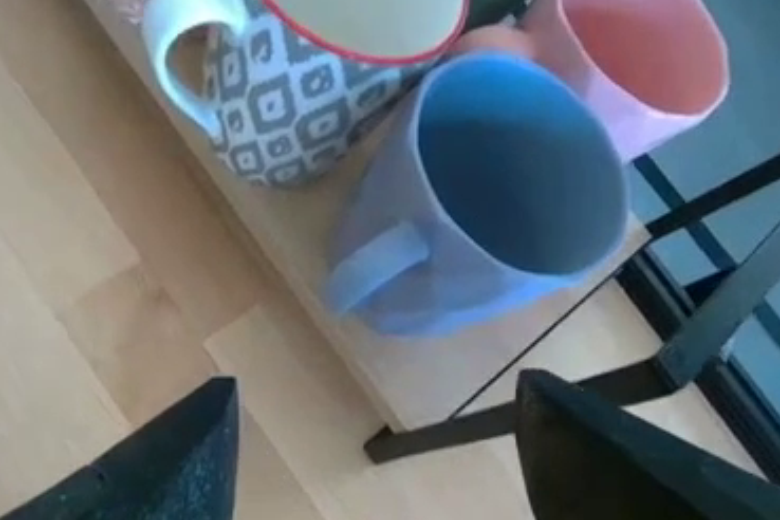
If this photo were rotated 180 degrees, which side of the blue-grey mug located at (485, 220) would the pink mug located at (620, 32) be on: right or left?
left
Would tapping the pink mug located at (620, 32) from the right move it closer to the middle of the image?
yes
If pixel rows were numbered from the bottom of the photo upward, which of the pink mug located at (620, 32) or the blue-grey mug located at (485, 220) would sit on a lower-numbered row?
the blue-grey mug
